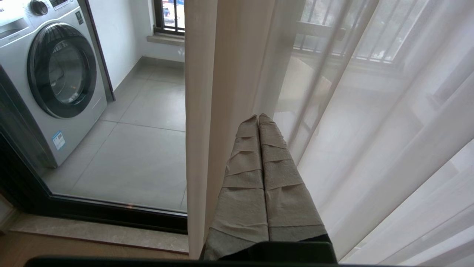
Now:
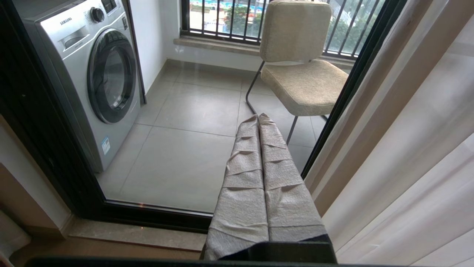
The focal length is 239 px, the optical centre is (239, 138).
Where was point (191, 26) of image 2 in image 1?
[165, 23]
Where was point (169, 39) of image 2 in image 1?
[142, 37]
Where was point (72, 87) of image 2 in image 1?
[6, 79]
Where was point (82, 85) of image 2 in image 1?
[20, 78]
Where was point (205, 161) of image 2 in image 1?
[165, 158]
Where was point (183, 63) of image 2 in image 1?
[158, 61]
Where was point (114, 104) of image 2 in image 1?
[70, 99]
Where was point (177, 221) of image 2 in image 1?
[122, 217]
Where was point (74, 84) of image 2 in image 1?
[10, 76]
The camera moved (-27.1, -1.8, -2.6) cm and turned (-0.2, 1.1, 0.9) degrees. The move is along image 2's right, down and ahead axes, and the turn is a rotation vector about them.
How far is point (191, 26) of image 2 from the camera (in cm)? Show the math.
Same point in image 1: (165, 23)
Lens distortion: small
Corrected for the turn = (165, 23) rotated by (0.2, -1.1, -0.9) degrees = (158, 22)
Parallax in x = 158 - 191 = -33 px
Pixels from centre = 158 - 239 = -81 px
Depth = (focal length · move right - pixels from centre · move ahead) / parallax = (239 · (-27.1) - (-81) · (-2.6)) / (-33) = (-6476.9 - 210.6) / (-33) = -6687.5 / (-33) = 202.7 cm
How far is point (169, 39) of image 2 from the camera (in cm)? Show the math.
Same point in image 1: (142, 37)
Lens distortion: small
Corrected for the turn = (142, 37) rotated by (0.2, -1.1, -0.9) degrees = (135, 37)
Parallax in x = 135 - 169 = -34 px
Pixels from centre = 135 - 239 = -104 px
Depth = (focal length · move right - pixels from centre · move ahead) / parallax = (239 · (-27.1) - (-104) · (-2.6)) / (-34) = (-6476.9 - 270.4) / (-34) = -6747.3 / (-34) = 198.5 cm
